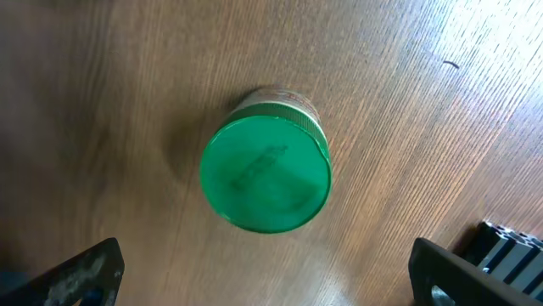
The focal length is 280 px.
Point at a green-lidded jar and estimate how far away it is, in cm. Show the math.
Location: (266, 165)
Opposite edges: (221, 125), (324, 202)
Size in pixels = √((324 − 221)² + (202 − 125)²) = 129 px
Physical size ≈ 6.3 cm
Depth = focal length × physical size ÷ size in pixels = 280 × 6.3 ÷ 129 = 13.7 cm
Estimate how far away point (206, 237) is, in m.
0.259
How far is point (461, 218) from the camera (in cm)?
22.6
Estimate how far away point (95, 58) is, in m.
0.204
